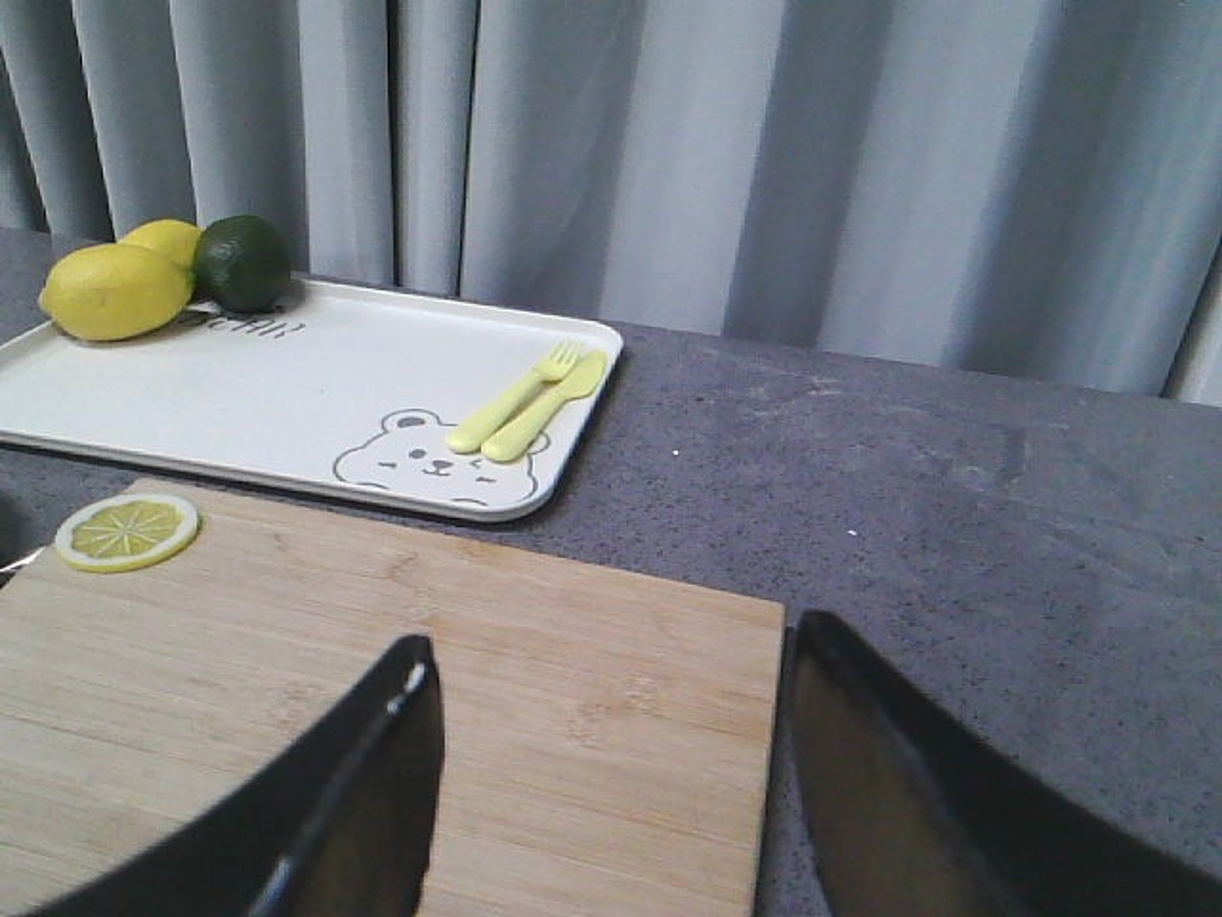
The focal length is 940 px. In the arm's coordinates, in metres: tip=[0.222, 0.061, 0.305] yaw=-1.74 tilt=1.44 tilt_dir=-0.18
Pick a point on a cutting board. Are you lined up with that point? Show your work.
Cutting board: at (608, 696)
Going straight down, the gripper lands: below the image
Gap right in the image ≈ 0.001 m
Gap up in the image ≈ 0.188 m
Image right, in the arm's axes = (cos(yaw), sin(yaw)) = (cos(-1.74), sin(-1.74)) = (-0.168, -0.986)
Image up, in the arm's axes = (-sin(yaw), cos(yaw)) = (0.986, -0.168)
Move = gap right * image right + gap up * image up = 0.001 * (-0.168, -0.986) + 0.188 * (0.986, -0.168) = (0.185, -0.033) m
New position = tip + move = (0.222, 0.061) + (0.185, -0.033) = (0.407, 0.028) m
Distance to move = sqrt(0.185^2 + (-0.033)^2) = 0.188 m
Lined up (within 0.02 m)? 0.188 >= 0.02, so no
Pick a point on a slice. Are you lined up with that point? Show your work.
Slice: at (121, 533)
Going straight down, the gripper lands: below the image
Gap right in the image ≈ -0.220 m
Gap up in the image ≈ 0.270 m
Image right, in the arm's axes = (cos(yaw), sin(yaw)) = (cos(-1.74), sin(-1.74)) = (-0.168, -0.986)
Image up, in the arm's axes = (-sin(yaw), cos(yaw)) = (0.986, -0.168)
Move = gap right * image right + gap up * image up = -0.220 * (-0.168, -0.986) + 0.270 * (0.986, -0.168) = (0.303, 0.172) m
New position = tip + move = (0.222, 0.061) + (0.303, 0.172) = (0.525, 0.233) m
Distance to move = sqrt(0.303^2 + 0.172^2) = 0.348 m
Lined up (within 0.02 m)? 0.348 >= 0.02, so no
